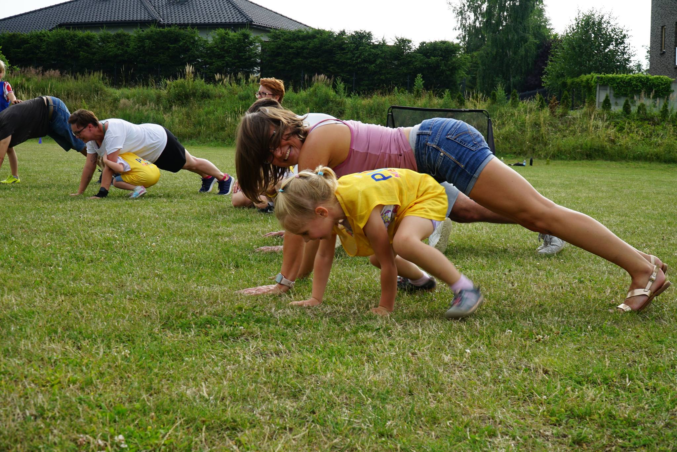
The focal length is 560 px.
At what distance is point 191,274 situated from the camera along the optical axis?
146 inches

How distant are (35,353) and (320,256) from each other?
146 cm

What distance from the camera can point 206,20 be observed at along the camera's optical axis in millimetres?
42812

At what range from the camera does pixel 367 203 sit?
2830mm

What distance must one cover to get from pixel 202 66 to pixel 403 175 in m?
29.0

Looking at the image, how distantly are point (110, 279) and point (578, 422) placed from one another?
2747mm

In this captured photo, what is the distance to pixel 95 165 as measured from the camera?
7.70m

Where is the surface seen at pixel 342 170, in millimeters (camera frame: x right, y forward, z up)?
(27, 3410, 340)

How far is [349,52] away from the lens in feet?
98.5

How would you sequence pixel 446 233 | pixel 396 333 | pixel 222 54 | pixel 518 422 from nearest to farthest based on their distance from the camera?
pixel 518 422 → pixel 396 333 → pixel 446 233 → pixel 222 54

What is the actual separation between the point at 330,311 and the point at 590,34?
164 ft

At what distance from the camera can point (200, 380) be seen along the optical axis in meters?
2.07

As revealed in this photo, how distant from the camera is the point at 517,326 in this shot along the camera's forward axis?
9.16ft

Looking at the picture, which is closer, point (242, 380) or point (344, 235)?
point (242, 380)

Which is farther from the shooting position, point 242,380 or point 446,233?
point 446,233

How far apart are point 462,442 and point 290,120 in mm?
2039

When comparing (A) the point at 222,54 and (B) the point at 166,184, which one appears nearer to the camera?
(B) the point at 166,184

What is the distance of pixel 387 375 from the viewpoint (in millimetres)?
2172

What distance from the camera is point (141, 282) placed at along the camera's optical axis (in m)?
3.41

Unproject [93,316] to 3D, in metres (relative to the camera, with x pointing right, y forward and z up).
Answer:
(-1.18, 2.70, -0.43)

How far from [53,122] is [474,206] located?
24.4ft

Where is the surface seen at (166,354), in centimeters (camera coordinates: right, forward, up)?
(-71, 230, -53)

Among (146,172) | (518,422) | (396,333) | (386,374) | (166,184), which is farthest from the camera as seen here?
(166,184)
